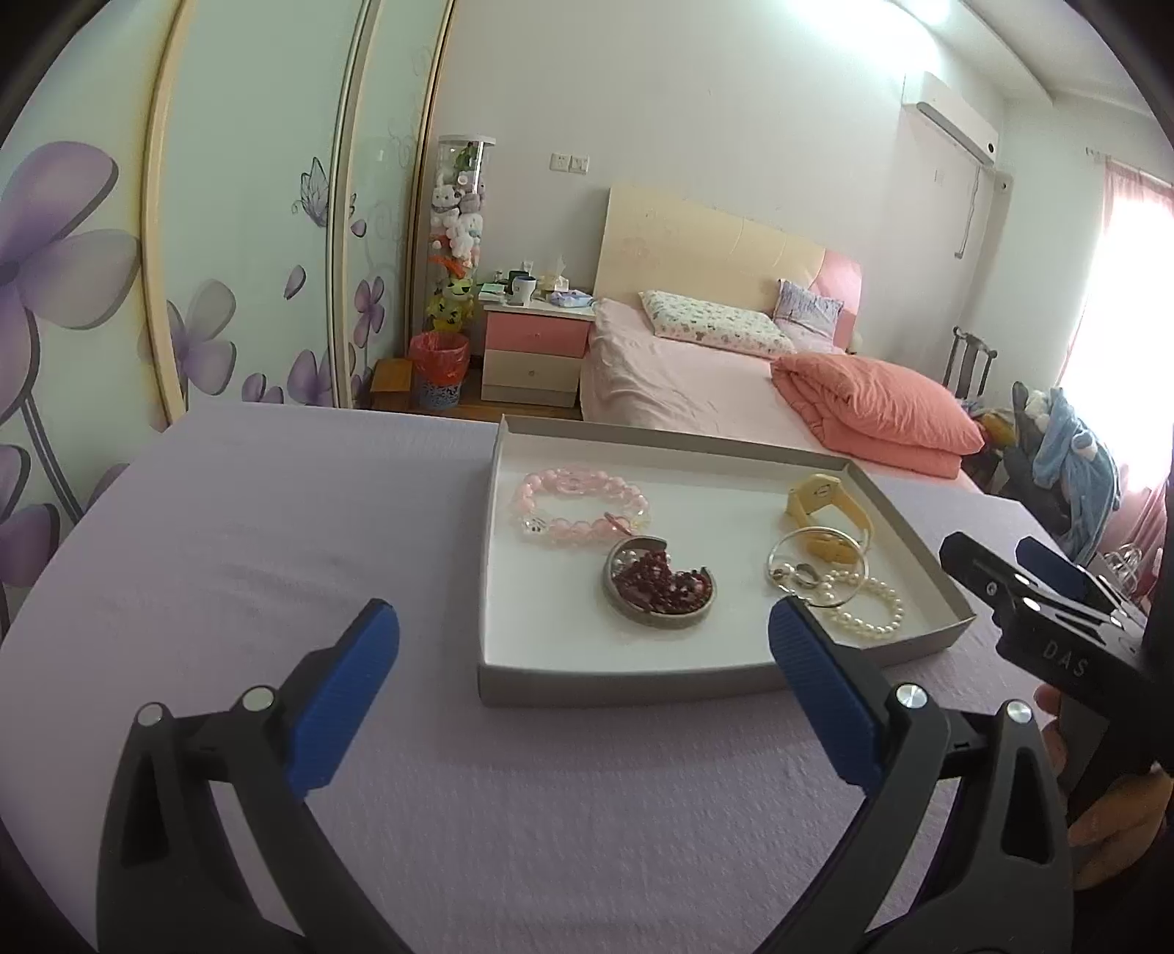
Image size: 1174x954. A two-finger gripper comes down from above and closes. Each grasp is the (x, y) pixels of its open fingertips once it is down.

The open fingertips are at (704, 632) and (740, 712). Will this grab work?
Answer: No

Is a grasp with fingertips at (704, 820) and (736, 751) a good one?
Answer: No

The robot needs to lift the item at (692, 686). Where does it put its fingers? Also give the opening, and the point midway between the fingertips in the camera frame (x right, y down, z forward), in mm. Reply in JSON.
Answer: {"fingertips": [[547, 654], [572, 751]], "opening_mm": 50, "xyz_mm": [-11, 96, 179]}

